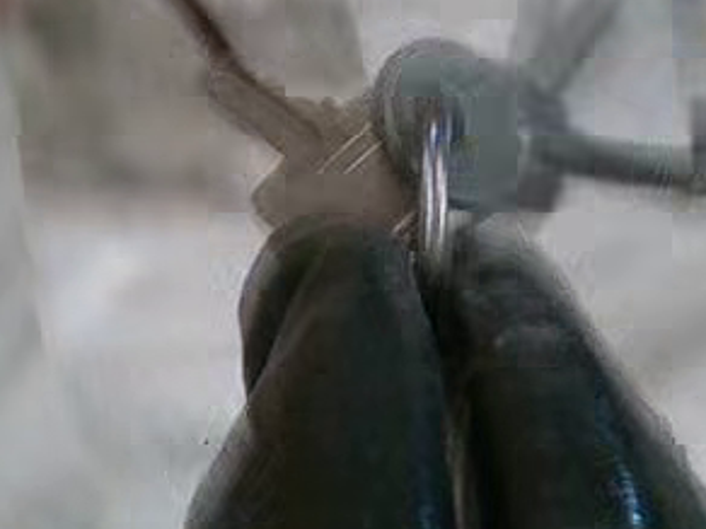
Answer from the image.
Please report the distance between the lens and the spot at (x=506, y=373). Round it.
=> I'd say 6cm.
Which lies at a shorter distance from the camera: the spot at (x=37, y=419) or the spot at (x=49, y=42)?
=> That's the spot at (x=37, y=419).
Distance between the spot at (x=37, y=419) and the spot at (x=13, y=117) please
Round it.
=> I get 28cm.
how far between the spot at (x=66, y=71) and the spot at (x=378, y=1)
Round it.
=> 30cm or so.
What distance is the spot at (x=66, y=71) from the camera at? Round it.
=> It's about 89cm away.
